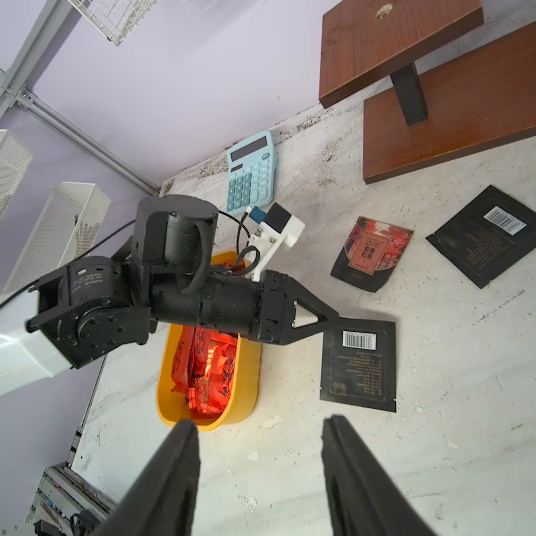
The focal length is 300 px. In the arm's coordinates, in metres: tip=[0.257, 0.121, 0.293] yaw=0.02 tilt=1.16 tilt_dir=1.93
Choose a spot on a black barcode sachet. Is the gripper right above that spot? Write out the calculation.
Black barcode sachet: at (358, 366)
Going straight down, the gripper lands at: (440, 460)
Offset right in the picture: about -0.060 m
Offset up in the picture: about 0.088 m
Picture right, in the arm's axes = (cos(yaw), sin(yaw)) = (cos(0.02), sin(0.02)) = (1.000, 0.020)
Picture up, in the arm's axes = (-sin(yaw), cos(yaw)) = (-0.020, 1.000)
Move = offset right * picture right + offset up * picture up = -0.060 * (1.000, 0.020) + 0.088 * (-0.020, 1.000) = (-0.062, 0.087) m
Target = tip + move = (0.257, 0.121) + (-0.062, 0.087) = (0.195, 0.208) m
Distance to move = sqrt((-0.062)^2 + 0.087^2) = 0.107 m
Lined up (within 0.02 m)? 0.107 >= 0.02, so no
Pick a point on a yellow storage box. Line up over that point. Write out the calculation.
Yellow storage box: at (168, 408)
Going straight down, the gripper lands at: (440, 460)
Offset right in the picture: about -0.340 m
Offset up in the picture: about 0.064 m
Picture right, in the arm's axes = (cos(yaw), sin(yaw)) = (cos(0.02), sin(0.02)) = (1.000, 0.020)
Picture up, in the arm's axes = (-sin(yaw), cos(yaw)) = (-0.020, 1.000)
Move = offset right * picture right + offset up * picture up = -0.340 * (1.000, 0.020) + 0.064 * (-0.020, 1.000) = (-0.341, 0.057) m
Target = tip + move = (0.257, 0.121) + (-0.341, 0.057) = (-0.084, 0.178) m
Distance to move = sqrt((-0.341)^2 + 0.057^2) = 0.346 m
Lined up before the move (within 0.02 m)? 0.346 >= 0.02, so no
